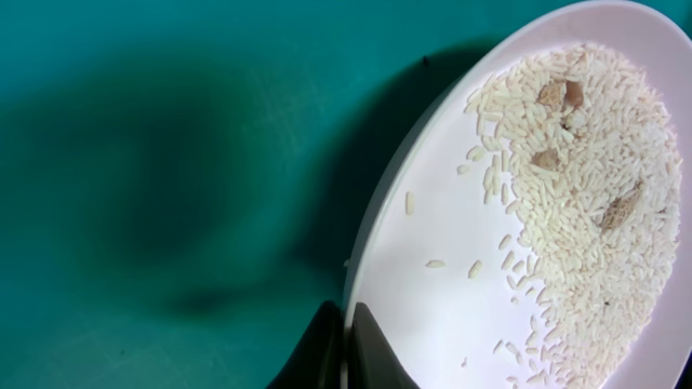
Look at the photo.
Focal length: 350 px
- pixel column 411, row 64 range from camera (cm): 13.0
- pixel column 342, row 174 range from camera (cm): 12.5
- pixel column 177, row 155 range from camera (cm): 10.5
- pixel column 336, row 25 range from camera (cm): 11.8
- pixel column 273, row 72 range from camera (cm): 11.2
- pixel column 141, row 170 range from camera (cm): 10.2
